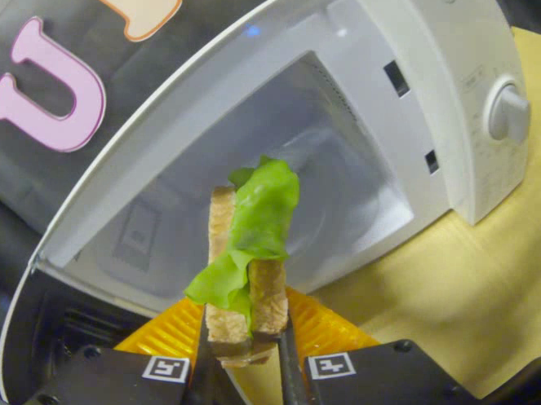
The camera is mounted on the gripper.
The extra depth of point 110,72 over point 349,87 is 213 millimetres.
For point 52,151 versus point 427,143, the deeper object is point 52,151.
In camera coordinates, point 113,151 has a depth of 111 millimetres.
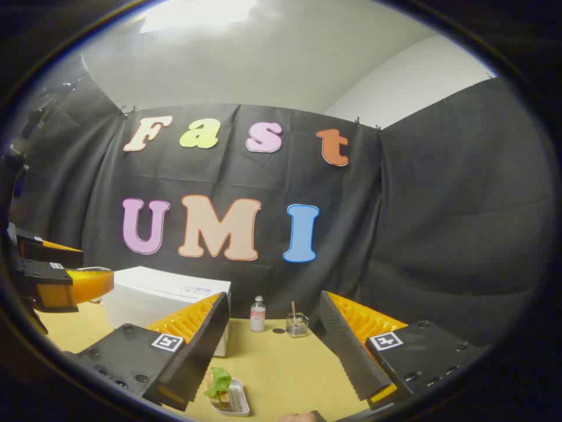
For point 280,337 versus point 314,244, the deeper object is point 314,244.
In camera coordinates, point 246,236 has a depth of 812 millimetres.
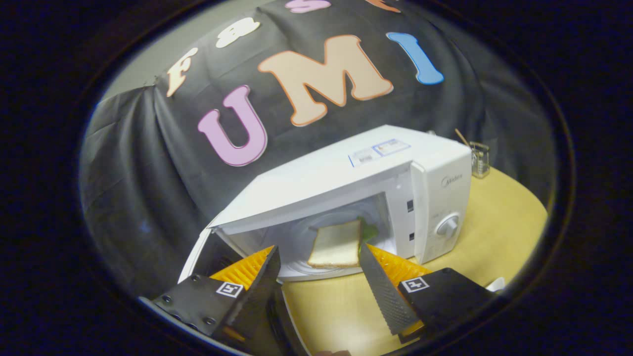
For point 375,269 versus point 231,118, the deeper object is point 231,118.
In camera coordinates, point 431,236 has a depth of 188 millimetres.
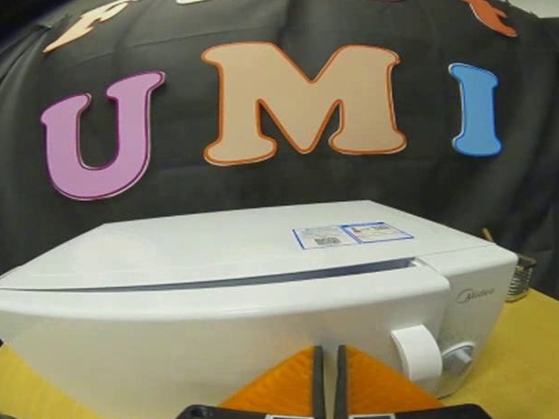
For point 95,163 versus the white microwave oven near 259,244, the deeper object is point 95,163.
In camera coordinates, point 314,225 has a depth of 275 millimetres.
